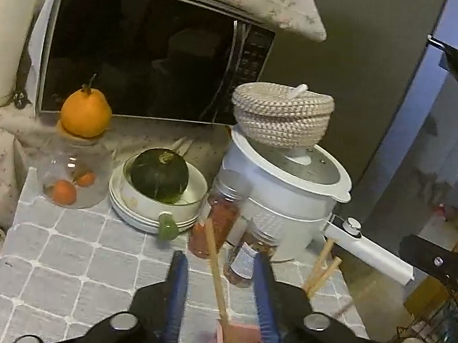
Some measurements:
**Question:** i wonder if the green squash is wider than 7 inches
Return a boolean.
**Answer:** false

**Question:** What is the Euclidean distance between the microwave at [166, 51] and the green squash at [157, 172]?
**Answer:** 8.8 inches

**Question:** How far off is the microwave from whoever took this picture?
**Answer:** 21.6 inches

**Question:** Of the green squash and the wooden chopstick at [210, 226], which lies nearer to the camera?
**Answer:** the wooden chopstick

